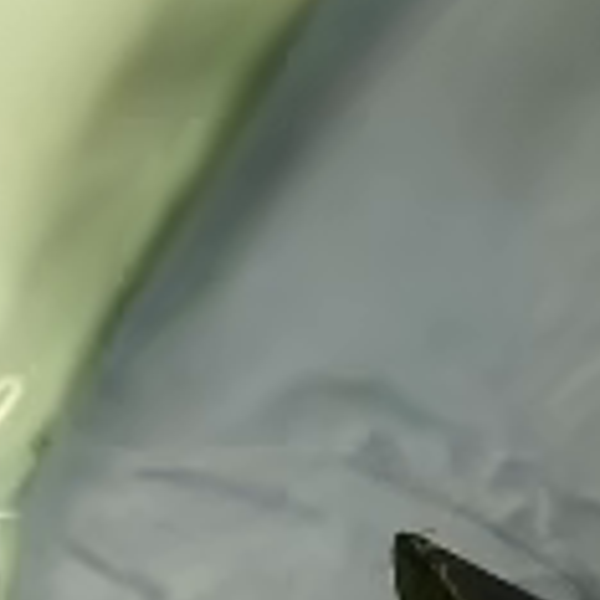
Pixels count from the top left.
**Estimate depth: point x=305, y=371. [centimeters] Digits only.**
24.3

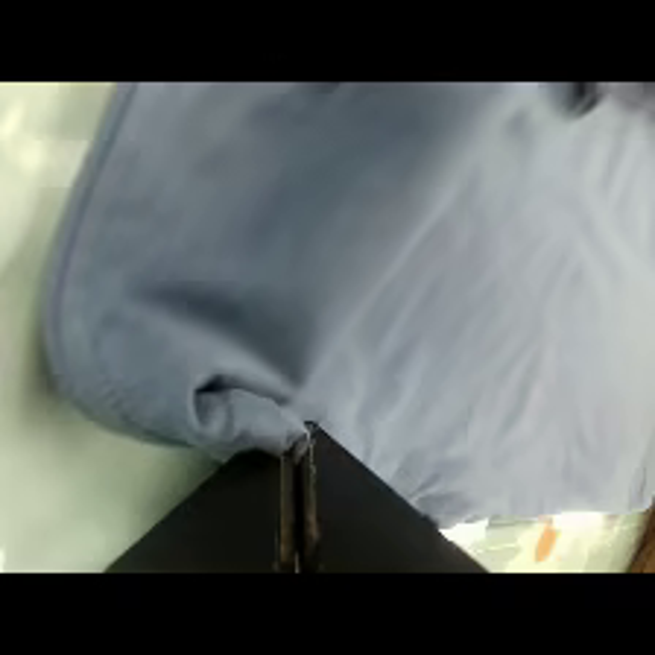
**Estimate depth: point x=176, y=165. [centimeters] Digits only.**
16.4

